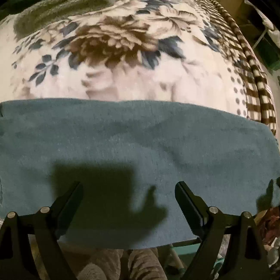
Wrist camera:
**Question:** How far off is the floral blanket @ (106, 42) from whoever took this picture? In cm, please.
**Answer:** The depth is 16.7 centimetres.

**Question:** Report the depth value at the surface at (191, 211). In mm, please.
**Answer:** Approximately 79 millimetres.

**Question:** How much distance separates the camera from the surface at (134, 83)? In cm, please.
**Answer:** The camera is 16.5 centimetres from the surface at (134, 83).

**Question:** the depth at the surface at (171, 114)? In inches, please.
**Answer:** 6.3 inches, roughly.

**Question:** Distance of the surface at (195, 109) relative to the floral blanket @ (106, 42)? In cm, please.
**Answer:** roughly 17.2 centimetres

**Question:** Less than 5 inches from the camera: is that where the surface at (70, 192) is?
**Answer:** Yes.

